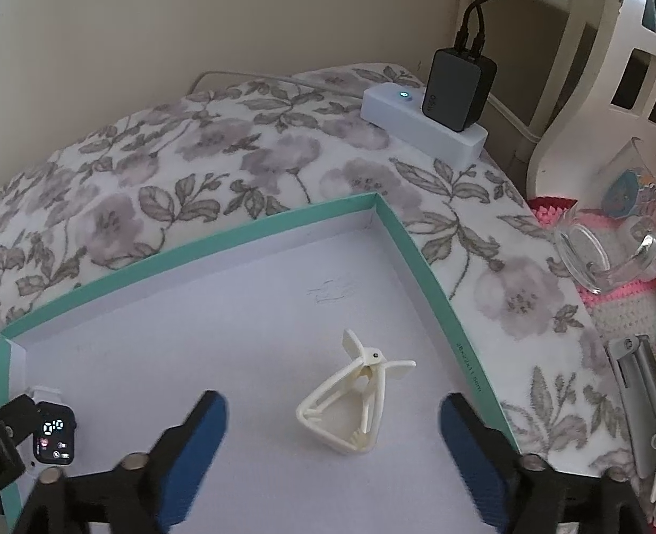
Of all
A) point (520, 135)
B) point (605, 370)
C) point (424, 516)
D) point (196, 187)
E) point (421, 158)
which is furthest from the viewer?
point (520, 135)

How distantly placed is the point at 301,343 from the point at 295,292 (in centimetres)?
3.2

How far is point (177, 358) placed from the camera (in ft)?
0.559

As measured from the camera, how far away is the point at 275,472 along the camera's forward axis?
0.137 metres

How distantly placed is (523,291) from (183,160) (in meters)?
0.300

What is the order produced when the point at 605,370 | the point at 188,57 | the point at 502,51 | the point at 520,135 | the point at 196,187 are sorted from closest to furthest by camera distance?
the point at 605,370 → the point at 196,187 → the point at 520,135 → the point at 188,57 → the point at 502,51

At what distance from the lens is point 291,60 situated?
385 mm

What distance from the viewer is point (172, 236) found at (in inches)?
8.81

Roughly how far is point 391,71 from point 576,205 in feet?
0.933

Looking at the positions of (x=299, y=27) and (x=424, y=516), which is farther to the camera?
(x=299, y=27)

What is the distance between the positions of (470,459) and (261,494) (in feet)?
0.363

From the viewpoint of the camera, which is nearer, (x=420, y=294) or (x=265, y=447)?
(x=265, y=447)

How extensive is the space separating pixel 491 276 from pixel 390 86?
212mm

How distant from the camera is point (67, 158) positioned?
12.02 inches

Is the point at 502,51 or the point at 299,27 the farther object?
the point at 502,51

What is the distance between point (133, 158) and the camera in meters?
0.283

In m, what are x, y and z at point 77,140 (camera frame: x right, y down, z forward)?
(-0.340, -0.186, 0.327)

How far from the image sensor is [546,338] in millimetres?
177

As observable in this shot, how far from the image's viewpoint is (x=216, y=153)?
0.274 meters

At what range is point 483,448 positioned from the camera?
6.9 centimetres

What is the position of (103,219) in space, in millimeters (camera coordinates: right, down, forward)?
(-194, -47, 234)

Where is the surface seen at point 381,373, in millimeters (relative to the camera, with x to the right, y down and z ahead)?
(20, 39, 116)

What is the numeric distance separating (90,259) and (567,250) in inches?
15.36
